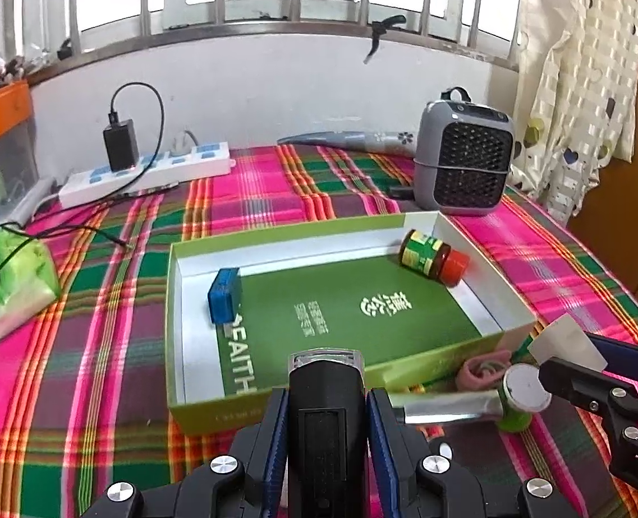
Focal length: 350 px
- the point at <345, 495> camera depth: 8.2 centimetres
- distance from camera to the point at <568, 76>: 51.4 centimetres
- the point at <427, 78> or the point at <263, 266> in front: The point at <263, 266>
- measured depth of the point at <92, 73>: 47.3 centimetres
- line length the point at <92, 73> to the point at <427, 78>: 67.6 centimetres
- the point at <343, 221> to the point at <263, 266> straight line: 7.6 centimetres
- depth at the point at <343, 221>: 29.0 centimetres
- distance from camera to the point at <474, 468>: 15.5 centimetres
